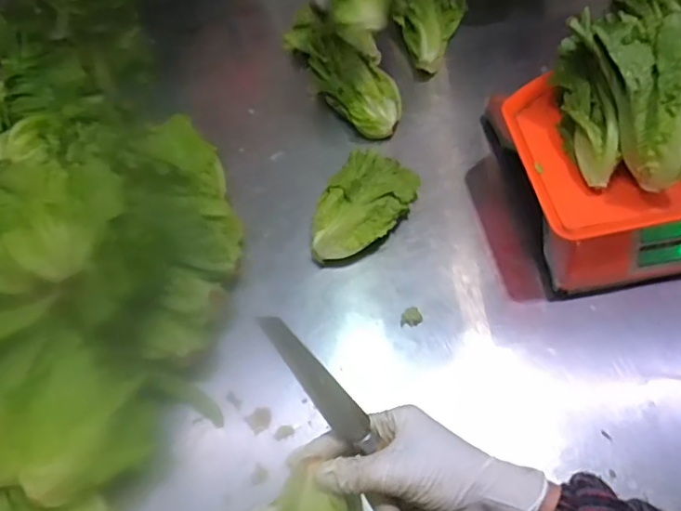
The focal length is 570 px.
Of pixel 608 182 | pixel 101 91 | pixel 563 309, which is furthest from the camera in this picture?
pixel 101 91

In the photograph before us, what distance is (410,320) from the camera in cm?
67.8

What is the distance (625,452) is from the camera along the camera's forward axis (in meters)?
0.594

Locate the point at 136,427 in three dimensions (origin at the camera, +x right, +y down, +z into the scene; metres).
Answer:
(-0.210, 0.177, 0.586)

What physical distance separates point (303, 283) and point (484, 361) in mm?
233

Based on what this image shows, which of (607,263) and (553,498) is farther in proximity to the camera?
(607,263)

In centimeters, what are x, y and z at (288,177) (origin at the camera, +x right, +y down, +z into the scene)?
(-7.2, -10.7, 78.6)

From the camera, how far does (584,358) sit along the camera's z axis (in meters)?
0.640

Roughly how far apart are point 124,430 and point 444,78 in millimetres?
646

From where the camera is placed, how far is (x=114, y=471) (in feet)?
1.841

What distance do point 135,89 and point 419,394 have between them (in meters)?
0.597

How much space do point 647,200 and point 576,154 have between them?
0.286ft

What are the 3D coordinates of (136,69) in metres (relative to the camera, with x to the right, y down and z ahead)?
(-0.298, -0.272, 0.830)

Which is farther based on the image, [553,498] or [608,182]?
[608,182]

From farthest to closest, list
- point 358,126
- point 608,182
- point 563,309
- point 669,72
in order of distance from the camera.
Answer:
point 358,126 → point 563,309 → point 608,182 → point 669,72

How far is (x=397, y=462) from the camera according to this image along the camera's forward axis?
1.300 ft

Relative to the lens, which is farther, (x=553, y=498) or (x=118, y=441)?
(x=118, y=441)

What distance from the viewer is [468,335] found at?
0.663 m

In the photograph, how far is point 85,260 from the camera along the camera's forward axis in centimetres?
57.7

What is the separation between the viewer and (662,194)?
60.3cm

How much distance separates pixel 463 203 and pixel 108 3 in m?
0.494

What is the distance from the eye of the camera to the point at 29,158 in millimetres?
639

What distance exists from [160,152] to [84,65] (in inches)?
10.46
